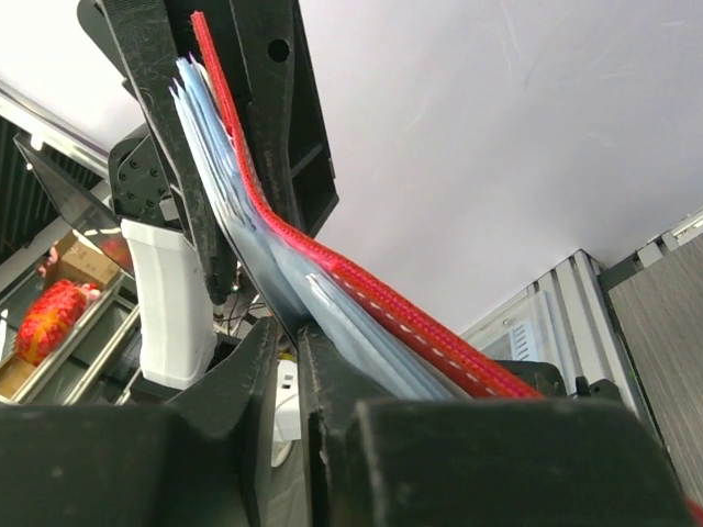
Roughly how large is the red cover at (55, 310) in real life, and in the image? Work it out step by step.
Real size ≈ 67.4 cm
Endpoints: (21, 357), (74, 286)
Size in pixels = √((74 - 21)² + (357 - 286)²) = 89 px
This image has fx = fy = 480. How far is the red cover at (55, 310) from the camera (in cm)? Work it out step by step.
Distance = focal length · real size / size in pixels = 480 · 67.4 / 89 = 363.5 cm
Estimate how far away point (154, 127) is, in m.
0.161
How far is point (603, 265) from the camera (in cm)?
62.8
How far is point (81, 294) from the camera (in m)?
3.904
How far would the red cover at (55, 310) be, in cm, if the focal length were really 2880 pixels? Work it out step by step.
Distance = focal length · real size / size in pixels = 2880 · 67.4 / 89 = 2181.0 cm
